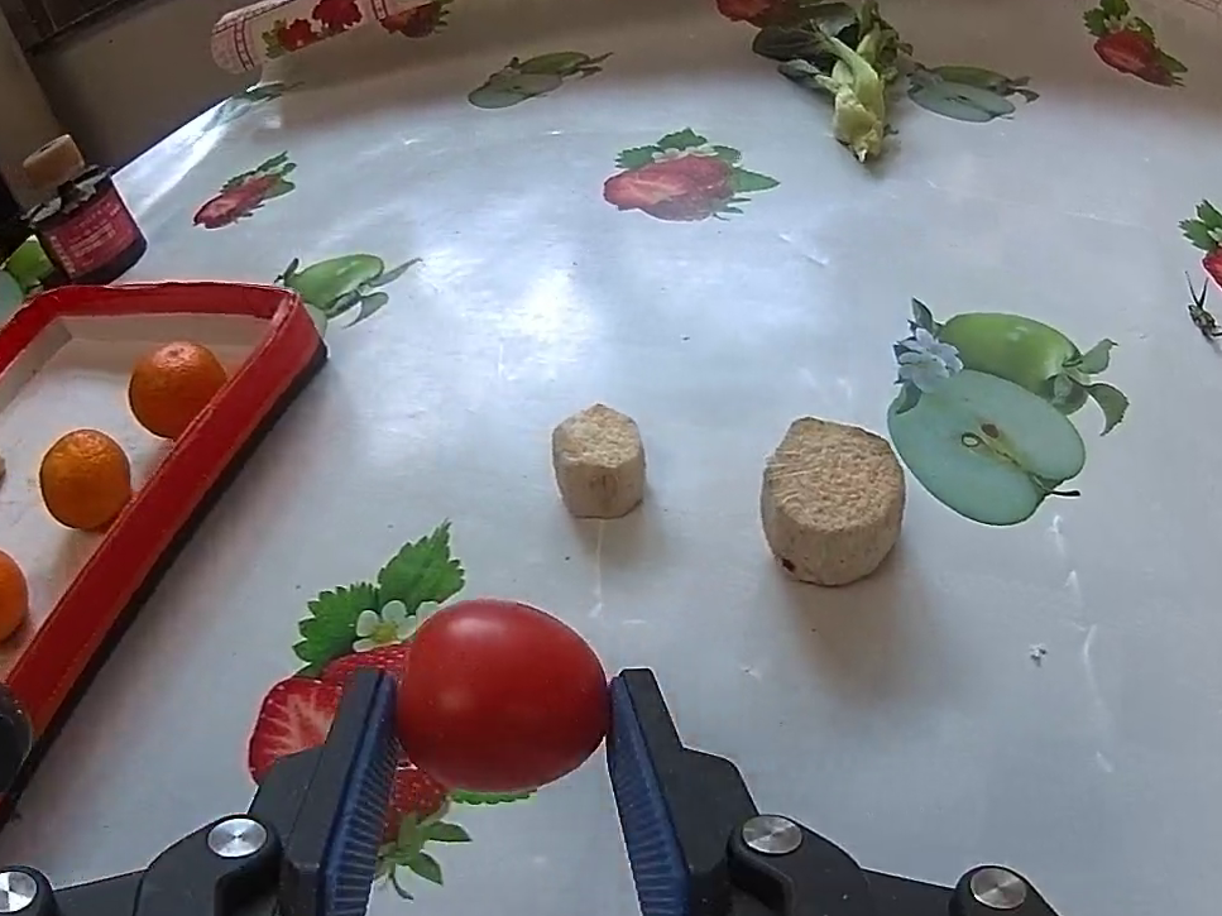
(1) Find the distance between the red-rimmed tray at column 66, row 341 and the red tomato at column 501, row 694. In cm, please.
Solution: 36.2 cm.
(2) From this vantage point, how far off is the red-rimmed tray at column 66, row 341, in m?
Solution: 0.367 m.
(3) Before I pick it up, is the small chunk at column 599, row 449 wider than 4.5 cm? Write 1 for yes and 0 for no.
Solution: 0
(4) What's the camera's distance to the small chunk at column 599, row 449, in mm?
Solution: 195 mm.
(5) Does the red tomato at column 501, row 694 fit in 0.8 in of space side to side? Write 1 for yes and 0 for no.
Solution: 0
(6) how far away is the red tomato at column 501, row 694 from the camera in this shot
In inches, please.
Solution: 4.3 in.
